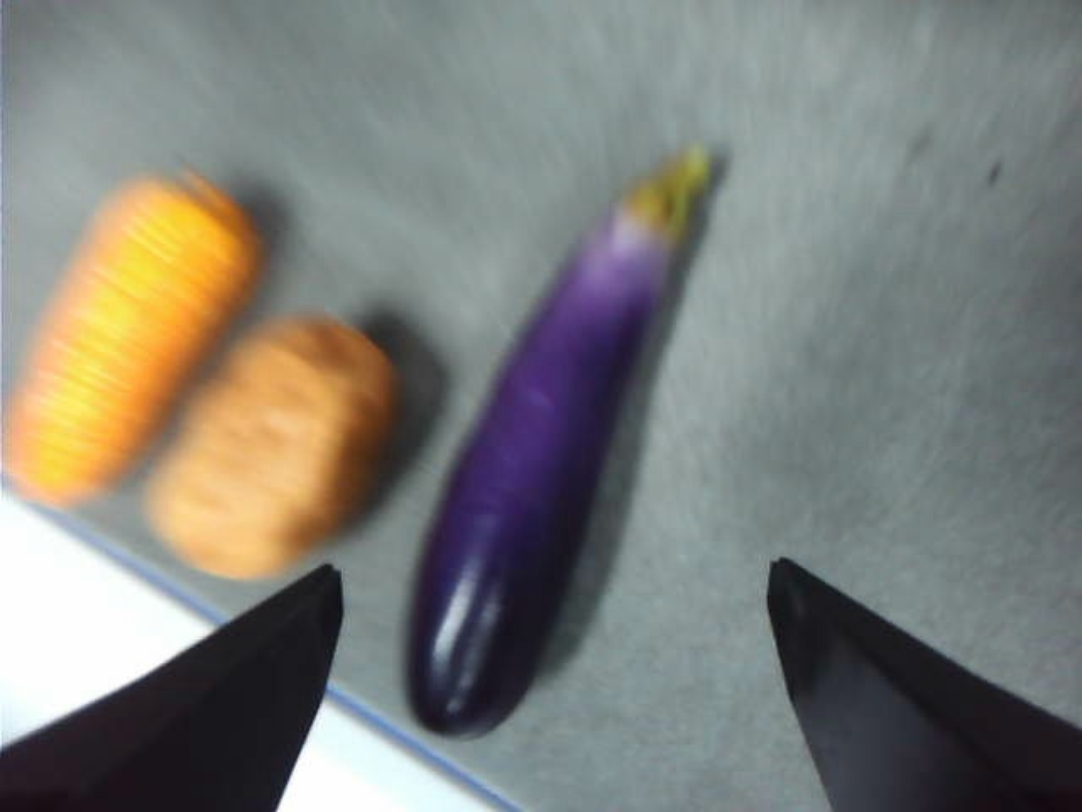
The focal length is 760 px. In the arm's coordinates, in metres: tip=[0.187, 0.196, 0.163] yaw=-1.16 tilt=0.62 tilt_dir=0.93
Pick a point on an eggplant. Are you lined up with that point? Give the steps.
Eggplant: at (533, 457)
Going straight down, the gripper lands at: (691, 555)
Offset right in the picture ≈ -0.041 m
Offset up in the picture ≈ 0.030 m
Picture right, in the arm's axes = (cos(yaw), sin(yaw)) = (cos(-1.16), sin(-1.16)) = (0.399, -0.917)
Picture up, in the arm's axes = (-sin(yaw), cos(yaw)) = (0.917, 0.399)
Move = offset right × picture right + offset up × picture up = -0.041 × (0.399, -0.917) + 0.030 × (0.917, 0.399) = (0.011, 0.050) m
Goal = tip + move = (0.187, 0.196) + (0.011, 0.050) = (0.198, 0.246) m
Length of the move = √(0.011² + 0.050²) = 0.051 m
Lined up (within 0.02 m)? 0.051 ≥ 0.02, so no
